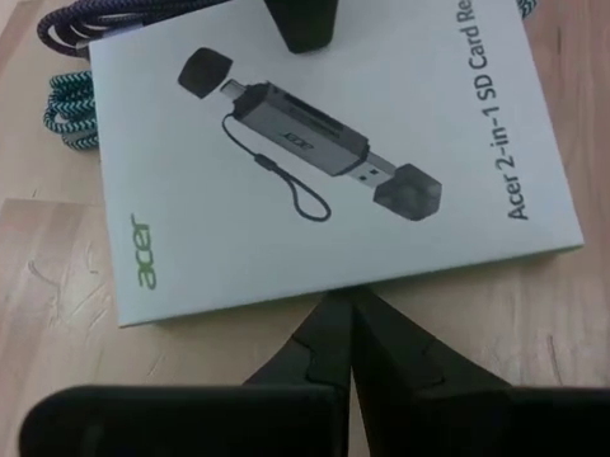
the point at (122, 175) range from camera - 4 inches
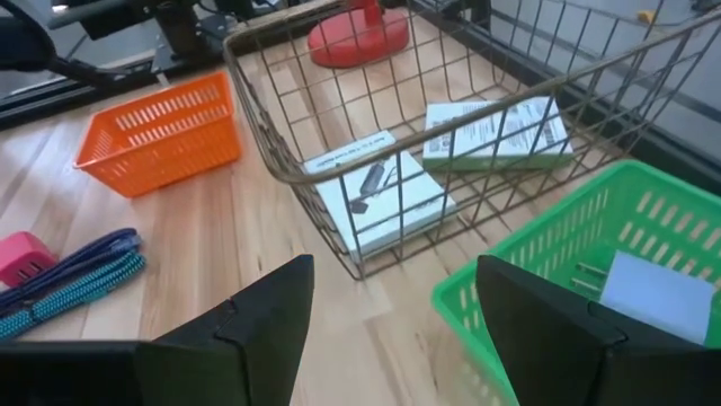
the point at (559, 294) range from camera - 3 inches
